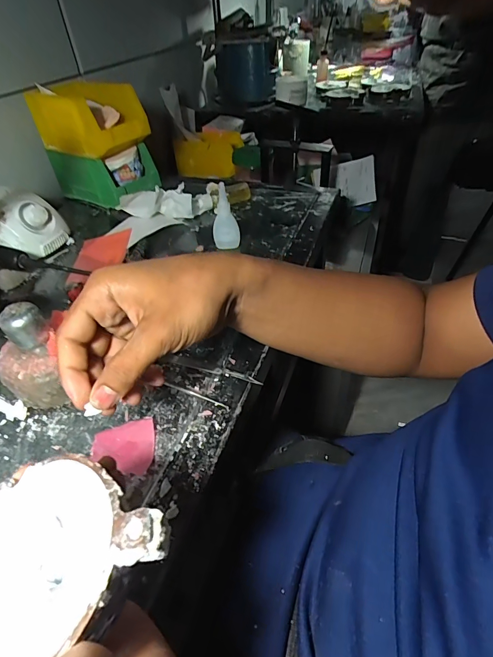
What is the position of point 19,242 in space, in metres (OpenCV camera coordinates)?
(-0.298, -0.113, 0.488)

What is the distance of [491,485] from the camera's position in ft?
0.679

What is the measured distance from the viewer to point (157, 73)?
0.915 metres

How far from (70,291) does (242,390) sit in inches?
9.98

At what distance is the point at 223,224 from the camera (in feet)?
1.612

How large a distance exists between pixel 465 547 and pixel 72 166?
69.8cm

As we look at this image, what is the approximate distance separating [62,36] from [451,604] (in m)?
0.917

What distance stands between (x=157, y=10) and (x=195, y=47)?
0.148m

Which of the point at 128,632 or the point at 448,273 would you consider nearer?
the point at 128,632

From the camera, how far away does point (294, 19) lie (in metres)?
1.620

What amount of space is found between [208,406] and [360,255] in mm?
578

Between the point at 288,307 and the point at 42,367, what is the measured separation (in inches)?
8.09

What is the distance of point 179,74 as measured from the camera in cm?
100.7

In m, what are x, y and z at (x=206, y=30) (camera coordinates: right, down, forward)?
(-0.112, -0.830, 1.040)

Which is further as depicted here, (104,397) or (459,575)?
(104,397)

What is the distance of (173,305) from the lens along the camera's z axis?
0.781 feet

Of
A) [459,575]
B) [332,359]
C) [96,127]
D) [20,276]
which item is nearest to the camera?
[459,575]

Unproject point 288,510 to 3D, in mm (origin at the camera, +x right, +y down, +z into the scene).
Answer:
(35, 149, 306)

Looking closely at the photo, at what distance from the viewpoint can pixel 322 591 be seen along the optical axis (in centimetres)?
24.5

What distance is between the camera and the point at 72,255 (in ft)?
1.794

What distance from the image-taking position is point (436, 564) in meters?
0.197

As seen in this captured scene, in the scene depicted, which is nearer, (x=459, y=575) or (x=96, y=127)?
(x=459, y=575)

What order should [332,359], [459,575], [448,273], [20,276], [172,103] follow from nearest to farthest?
[459,575], [332,359], [20,276], [172,103], [448,273]
